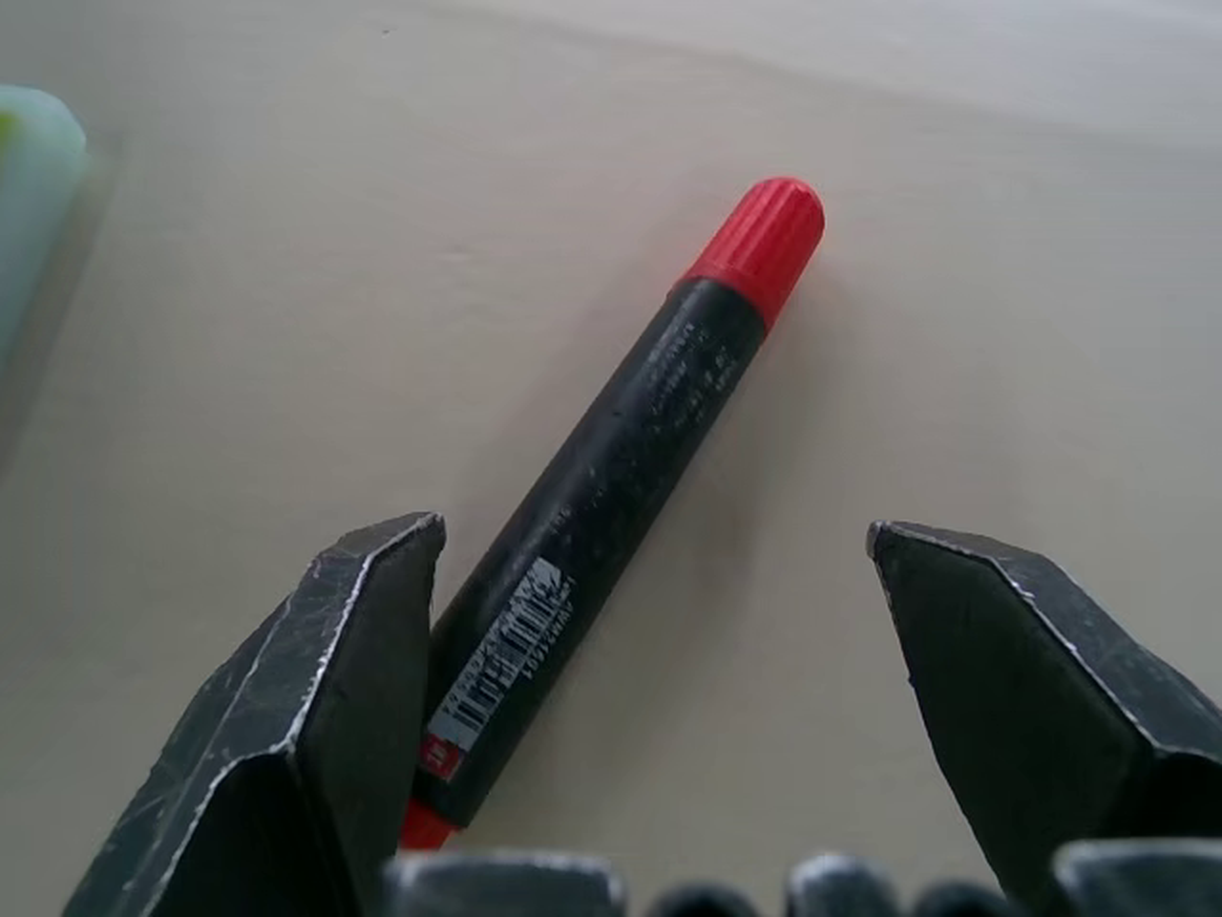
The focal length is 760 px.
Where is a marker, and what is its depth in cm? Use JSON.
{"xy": [516, 621], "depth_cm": 10.6}
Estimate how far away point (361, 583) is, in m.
0.073
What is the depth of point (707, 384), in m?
0.126
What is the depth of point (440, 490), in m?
0.126
